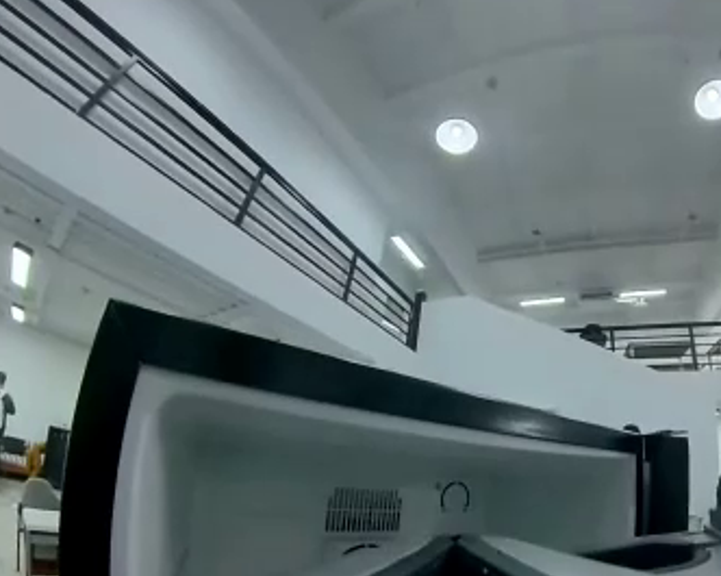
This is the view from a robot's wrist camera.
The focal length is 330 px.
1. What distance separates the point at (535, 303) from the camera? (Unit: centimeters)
The point at (535, 303) sits about 775.8 cm away.
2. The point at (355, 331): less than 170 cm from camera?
no
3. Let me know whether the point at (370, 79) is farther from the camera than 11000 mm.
no
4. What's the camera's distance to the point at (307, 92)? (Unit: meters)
Estimated at 4.006 m.
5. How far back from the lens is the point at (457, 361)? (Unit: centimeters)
It's roughly 438.4 cm from the lens.
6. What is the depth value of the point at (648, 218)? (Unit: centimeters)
Looks like 488.2 cm.
